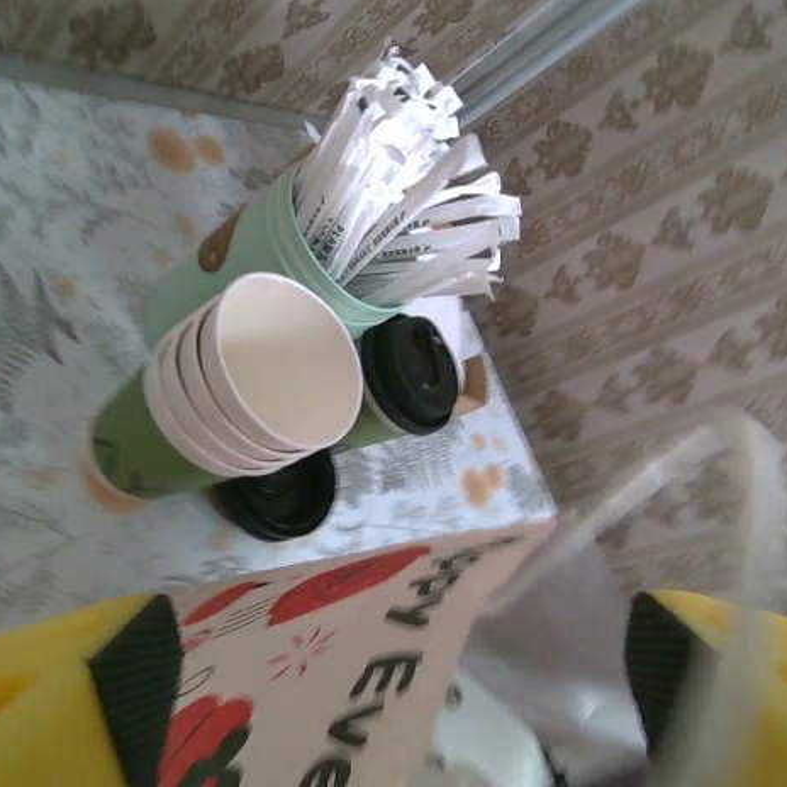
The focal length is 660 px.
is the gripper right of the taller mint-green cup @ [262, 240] yes
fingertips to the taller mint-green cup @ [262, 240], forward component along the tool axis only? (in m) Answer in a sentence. The gripper's remaining advance to be level with the taller mint-green cup @ [262, 240] is 0.292 m.
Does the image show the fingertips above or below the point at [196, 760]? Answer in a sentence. In the image, the fingertips are above the point at [196, 760].
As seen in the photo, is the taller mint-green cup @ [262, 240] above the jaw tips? Yes.
